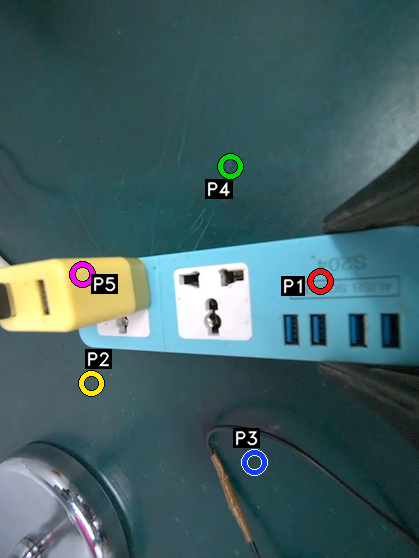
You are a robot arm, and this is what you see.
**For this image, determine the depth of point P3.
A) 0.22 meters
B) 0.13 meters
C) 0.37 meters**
B) 0.13 meters

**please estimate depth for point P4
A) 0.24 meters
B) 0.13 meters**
B) 0.13 meters

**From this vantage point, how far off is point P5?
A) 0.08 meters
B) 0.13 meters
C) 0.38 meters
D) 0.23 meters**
A) 0.08 meters

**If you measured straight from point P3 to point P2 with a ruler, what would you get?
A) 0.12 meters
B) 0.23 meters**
A) 0.12 meters

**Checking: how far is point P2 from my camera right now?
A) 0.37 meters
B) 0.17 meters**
B) 0.17 meters

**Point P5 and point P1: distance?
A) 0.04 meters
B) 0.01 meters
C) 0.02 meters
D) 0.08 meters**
D) 0.08 meters

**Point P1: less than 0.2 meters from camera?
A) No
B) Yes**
B) Yes

